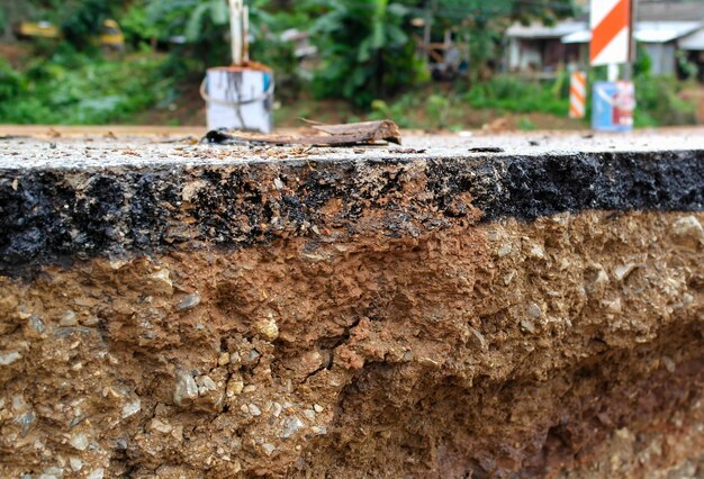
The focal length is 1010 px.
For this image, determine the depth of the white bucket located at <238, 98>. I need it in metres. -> 4.262
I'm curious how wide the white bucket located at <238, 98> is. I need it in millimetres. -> 275
